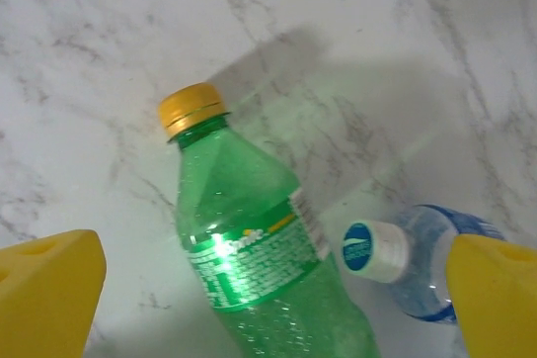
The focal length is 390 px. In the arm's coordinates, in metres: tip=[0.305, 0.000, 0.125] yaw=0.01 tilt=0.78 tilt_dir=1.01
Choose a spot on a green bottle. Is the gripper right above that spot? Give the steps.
Green bottle: at (254, 242)
Going straight down, the gripper lands at: (193, 221)
Error right in the image ~ 0.020 m
Error up in the image ~ -0.007 m
Image right, in the arm's axes = (cos(yaw), sin(yaw)) = (cos(0.01), sin(0.01)) = (1.000, 0.010)
Image up, in the arm's axes = (-sin(yaw), cos(yaw)) = (-0.010, 1.000)
Move = error right * image right + error up * image up = 0.020 * (1.000, 0.010) + (-0.007) * (-0.010, 1.000) = (0.020, -0.007) m
Goal = tip + move = (0.305, 0.000) + (0.020, -0.007) = (0.325, -0.007) m
Distance to move = sqrt(0.020**2 + (-0.007)**2) = 0.021 m
Lined up (within 0.02 m)? 0.021 >= 0.02, so no
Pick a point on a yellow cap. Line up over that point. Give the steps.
Yellow cap: at (196, 103)
Going straight down, the gripper lands at: (193, 221)
Error right in the image ~ 0.002 m
Error up in the image ~ 0.050 m
Image right, in the arm's axes = (cos(yaw), sin(yaw)) = (cos(0.01), sin(0.01)) = (1.000, 0.010)
Image up, in the arm's axes = (-sin(yaw), cos(yaw)) = (-0.010, 1.000)
Move = error right * image right + error up * image up = 0.002 * (1.000, 0.010) + 0.050 * (-0.010, 1.000) = (0.002, 0.050) m
Goal = tip + move = (0.305, 0.000) + (0.002, 0.050) = (0.307, 0.050) m
Distance to move = sqrt(0.002**2 + 0.050**2) = 0.050 m
Lined up already (within 0.02 m)? 0.050 >= 0.02, so no
